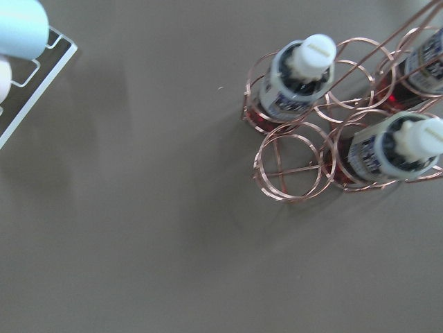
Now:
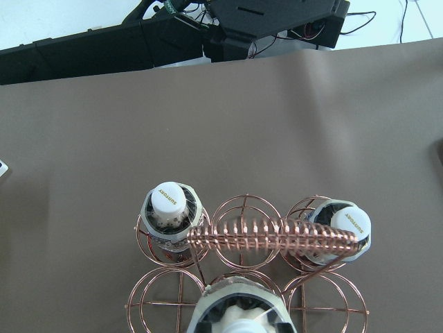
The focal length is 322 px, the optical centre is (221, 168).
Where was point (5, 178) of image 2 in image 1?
[76, 59]
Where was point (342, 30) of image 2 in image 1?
out of view
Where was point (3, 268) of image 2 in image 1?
[92, 146]
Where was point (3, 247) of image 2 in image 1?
[87, 126]
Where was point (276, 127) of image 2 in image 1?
out of view
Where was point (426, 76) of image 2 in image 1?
out of view
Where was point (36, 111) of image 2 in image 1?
out of view
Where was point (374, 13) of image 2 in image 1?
out of view
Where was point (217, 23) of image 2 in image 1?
out of view
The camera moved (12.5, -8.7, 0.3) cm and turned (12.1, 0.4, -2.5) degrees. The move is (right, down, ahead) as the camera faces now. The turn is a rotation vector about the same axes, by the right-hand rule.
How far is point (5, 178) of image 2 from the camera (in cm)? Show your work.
Match in image 1: (76, 59)
Lens distortion: small
Corrected for the turn = (76, 59) rotated by (-12.1, -0.4, 2.5) degrees = (84, 125)
Disparity in x = 84 - 5 = 79 px
Pixels from centre = 84 - 221 = -137 px
Depth = (focal length × move right - pixels from centre × move ahead) / disparity = (322 × 12.5 - (-137) × 0.3) / 79 = (4025 - (-41.1)) / 79 = 4066.1 / 79 = 51.5 cm
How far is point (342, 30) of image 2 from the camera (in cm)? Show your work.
Match in image 1: out of view, so can't triangulate
Estimated depth ≈ 75.3 cm
